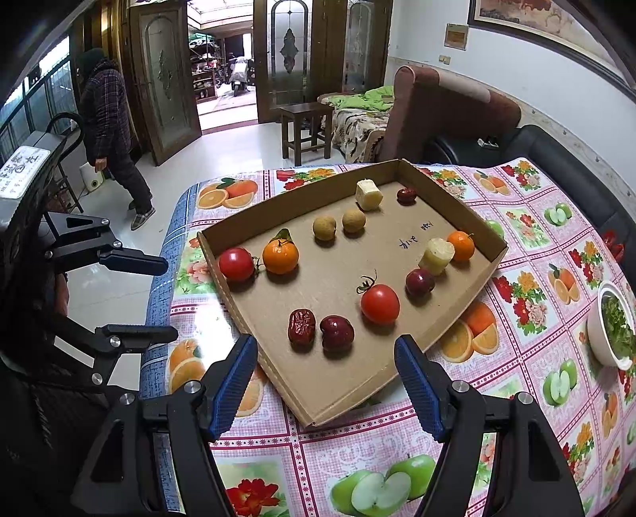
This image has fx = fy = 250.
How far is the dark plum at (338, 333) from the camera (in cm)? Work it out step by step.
Real size ≈ 2.5 cm
Edge pixels: (322, 336), (354, 332)
Size in the image = √((354 − 322)² + (336 − 332)²) = 32 px
Depth = focal length × real size / size in the image = 250 × 2.5 / 32 = 19.5 cm
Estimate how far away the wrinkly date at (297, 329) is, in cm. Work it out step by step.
Real size ≈ 2.2 cm
Edge pixels: (287, 329), (315, 329)
Size in the image = 315 − 287 = 28 px
Depth = focal length × real size / size in the image = 250 × 2.2 / 28 = 19.6 cm
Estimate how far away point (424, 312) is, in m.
0.223
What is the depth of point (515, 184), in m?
0.379
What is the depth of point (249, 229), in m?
0.258
